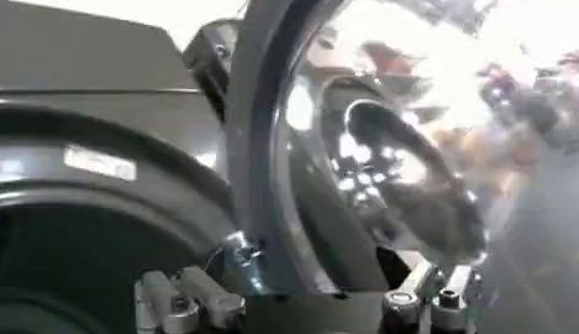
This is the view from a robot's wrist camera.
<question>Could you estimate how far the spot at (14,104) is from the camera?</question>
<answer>404 mm</answer>
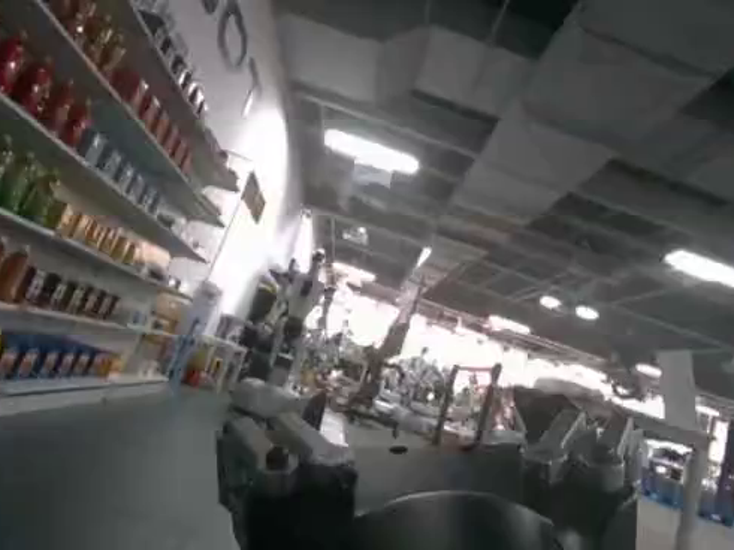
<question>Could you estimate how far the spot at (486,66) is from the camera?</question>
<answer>4440 mm</answer>
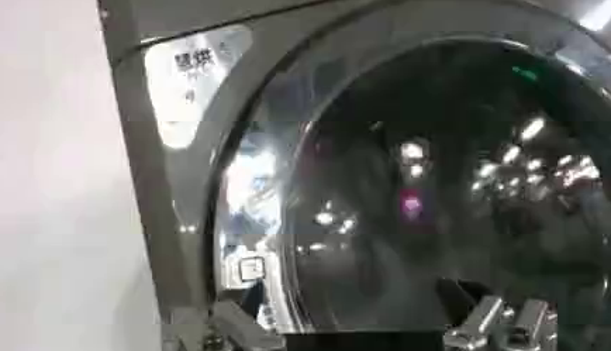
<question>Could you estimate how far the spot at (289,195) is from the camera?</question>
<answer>473 mm</answer>
